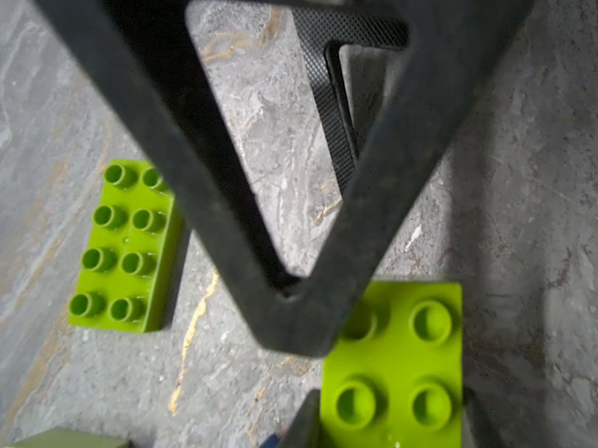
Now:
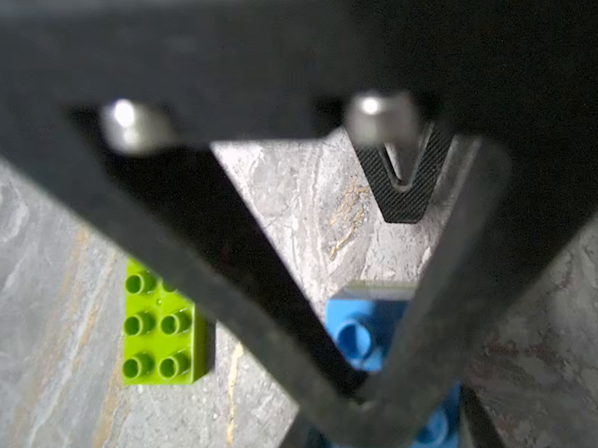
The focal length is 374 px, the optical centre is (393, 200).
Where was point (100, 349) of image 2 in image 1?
[52, 287]
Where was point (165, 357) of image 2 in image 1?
[120, 297]
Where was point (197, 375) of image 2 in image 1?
[150, 327]
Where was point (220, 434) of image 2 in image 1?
[162, 400]
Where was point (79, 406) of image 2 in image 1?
[14, 347]
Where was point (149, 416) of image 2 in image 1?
[88, 369]
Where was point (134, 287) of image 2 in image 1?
[102, 218]
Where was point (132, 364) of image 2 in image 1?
[82, 300]
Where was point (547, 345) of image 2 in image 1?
[537, 346]
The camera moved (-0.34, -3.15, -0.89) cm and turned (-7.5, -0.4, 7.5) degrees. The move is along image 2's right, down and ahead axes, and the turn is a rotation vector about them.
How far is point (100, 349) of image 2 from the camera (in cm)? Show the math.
Same point in image 1: (52, 287)
Lens distortion: small, but non-square pixels can throw off triangulation
Estimated depth ≈ 16.8 cm
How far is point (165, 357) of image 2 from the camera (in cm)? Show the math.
Same point in image 1: (120, 297)
Lens distortion: small, but non-square pixels can throw off triangulation
Estimated depth ≈ 15.5 cm
